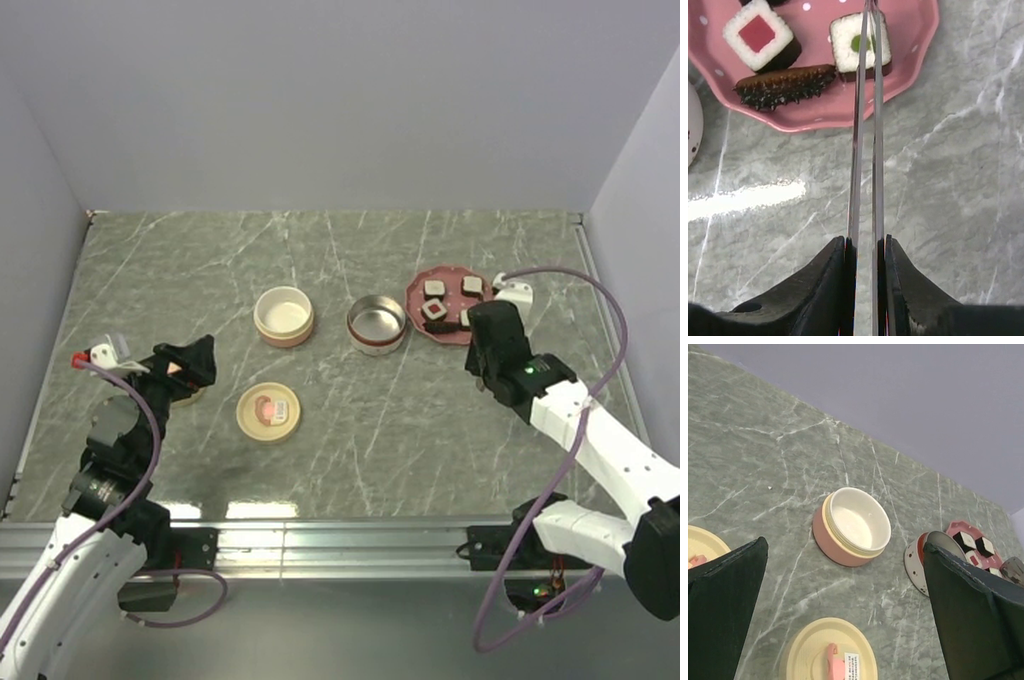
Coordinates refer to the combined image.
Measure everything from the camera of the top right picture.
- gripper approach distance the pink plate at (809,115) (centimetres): 14.0
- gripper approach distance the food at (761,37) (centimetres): 16.3
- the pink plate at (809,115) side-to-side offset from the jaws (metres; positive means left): 0.047
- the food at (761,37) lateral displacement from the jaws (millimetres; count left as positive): 78
